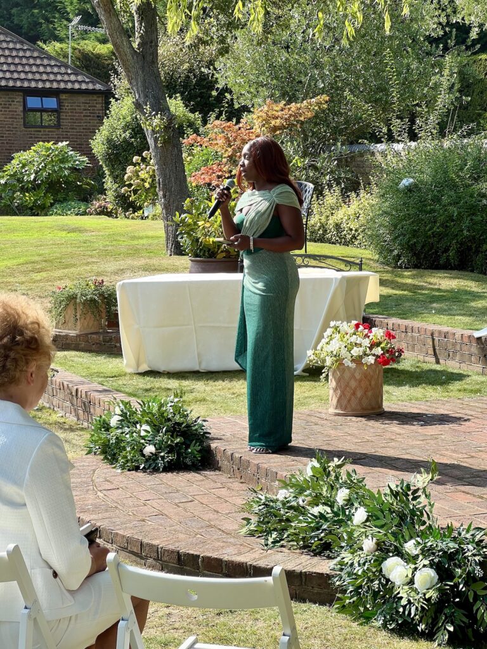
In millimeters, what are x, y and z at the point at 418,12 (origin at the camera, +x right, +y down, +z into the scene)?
(4329, -7739, 22359)

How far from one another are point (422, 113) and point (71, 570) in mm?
19519

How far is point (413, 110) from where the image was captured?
21.1 metres

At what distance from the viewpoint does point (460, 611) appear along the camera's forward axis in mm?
3271

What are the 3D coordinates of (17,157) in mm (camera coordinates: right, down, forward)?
(-5790, -4279, 23109)

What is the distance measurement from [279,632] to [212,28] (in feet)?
47.8

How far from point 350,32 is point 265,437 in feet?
15.8

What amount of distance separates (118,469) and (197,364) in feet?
10.1

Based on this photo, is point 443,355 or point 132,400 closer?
point 132,400

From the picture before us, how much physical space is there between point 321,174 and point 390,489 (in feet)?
51.6

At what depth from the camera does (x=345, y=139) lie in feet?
66.2

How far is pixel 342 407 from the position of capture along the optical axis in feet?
21.2

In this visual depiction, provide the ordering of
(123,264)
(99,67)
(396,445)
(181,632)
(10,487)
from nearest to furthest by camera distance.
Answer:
(10,487)
(181,632)
(396,445)
(123,264)
(99,67)

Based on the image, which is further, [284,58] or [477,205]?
[284,58]

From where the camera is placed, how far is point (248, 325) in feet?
17.8

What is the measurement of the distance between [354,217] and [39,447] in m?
14.2

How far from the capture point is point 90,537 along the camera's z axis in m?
2.61

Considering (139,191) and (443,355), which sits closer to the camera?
(443,355)

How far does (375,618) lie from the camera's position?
3416 millimetres

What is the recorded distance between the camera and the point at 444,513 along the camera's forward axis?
4.15m

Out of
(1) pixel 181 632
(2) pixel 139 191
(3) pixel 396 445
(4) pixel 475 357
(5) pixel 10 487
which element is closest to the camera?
(5) pixel 10 487

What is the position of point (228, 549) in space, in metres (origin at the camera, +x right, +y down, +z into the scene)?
(-0.07, 1.01, 4.03)

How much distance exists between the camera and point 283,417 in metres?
5.41
